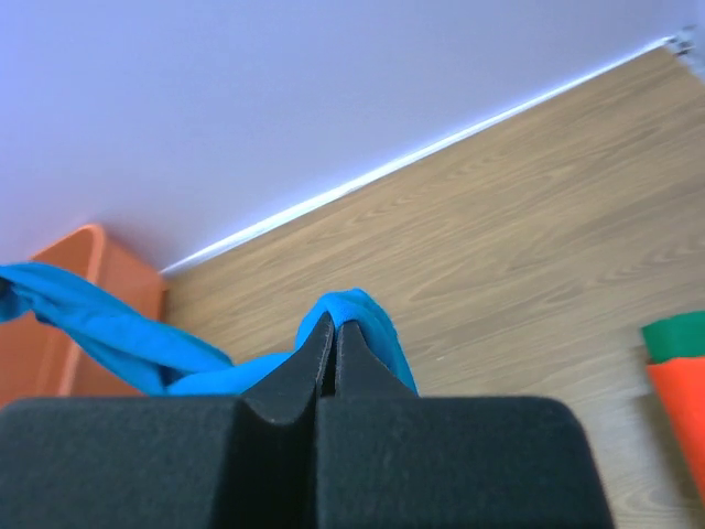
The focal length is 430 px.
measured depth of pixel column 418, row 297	0.58 metres
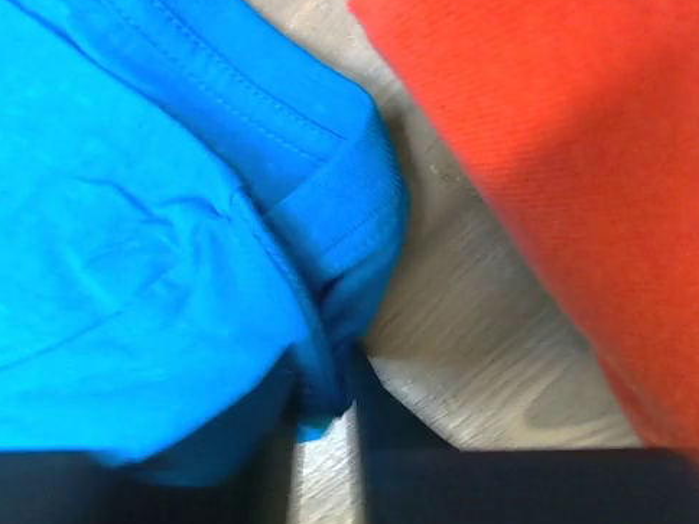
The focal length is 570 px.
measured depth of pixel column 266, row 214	0.14 metres
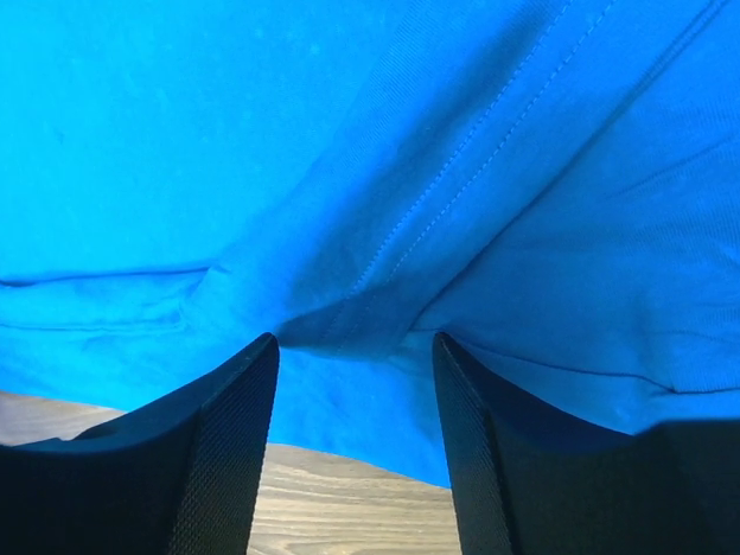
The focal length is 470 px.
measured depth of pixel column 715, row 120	0.10 metres
